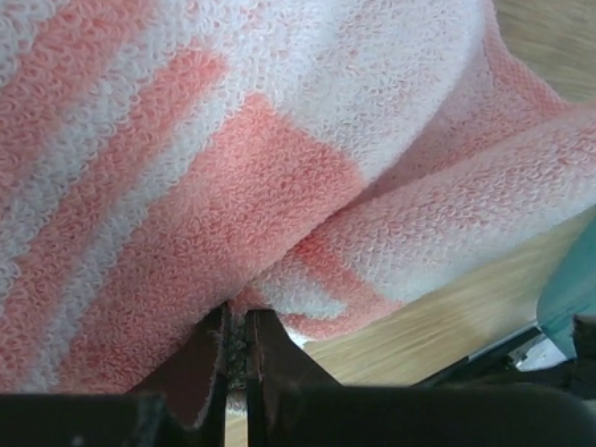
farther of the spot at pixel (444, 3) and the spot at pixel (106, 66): the spot at pixel (444, 3)
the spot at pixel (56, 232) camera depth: 3 in
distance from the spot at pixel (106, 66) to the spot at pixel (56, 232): 1 in
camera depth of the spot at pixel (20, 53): 3 in
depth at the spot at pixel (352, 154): 5 in
